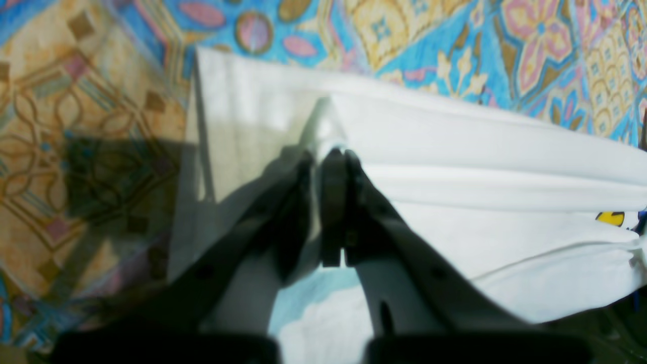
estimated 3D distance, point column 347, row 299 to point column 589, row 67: 264 mm.
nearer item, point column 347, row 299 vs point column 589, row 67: Point column 347, row 299.
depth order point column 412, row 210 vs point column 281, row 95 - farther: Point column 412, row 210.
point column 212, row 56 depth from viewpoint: 115 mm.
